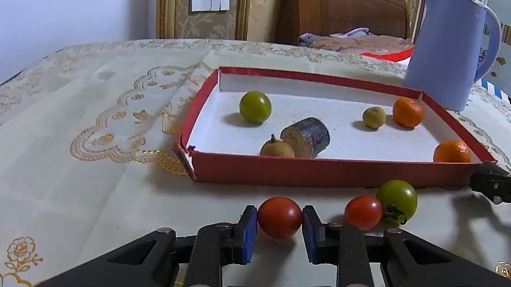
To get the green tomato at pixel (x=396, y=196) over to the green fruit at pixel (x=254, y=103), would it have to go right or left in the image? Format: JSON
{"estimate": "left"}
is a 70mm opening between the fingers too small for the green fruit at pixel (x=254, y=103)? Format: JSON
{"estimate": false}
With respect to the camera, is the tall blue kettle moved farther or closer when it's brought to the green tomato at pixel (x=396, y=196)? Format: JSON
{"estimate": "closer"}
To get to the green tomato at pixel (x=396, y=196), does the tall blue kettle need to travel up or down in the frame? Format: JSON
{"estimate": "down"}
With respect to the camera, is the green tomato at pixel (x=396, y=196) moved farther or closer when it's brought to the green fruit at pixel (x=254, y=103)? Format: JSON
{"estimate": "farther"}
